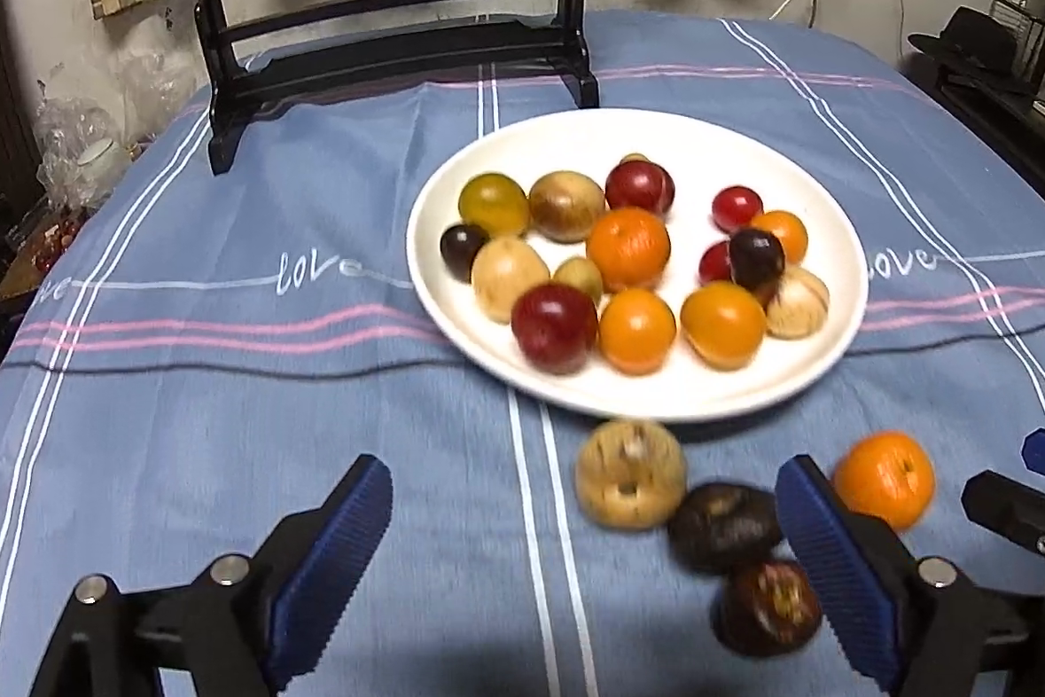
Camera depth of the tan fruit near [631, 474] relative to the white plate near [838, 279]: closer.
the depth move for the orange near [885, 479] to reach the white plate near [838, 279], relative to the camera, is farther
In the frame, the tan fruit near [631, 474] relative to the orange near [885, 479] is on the left.
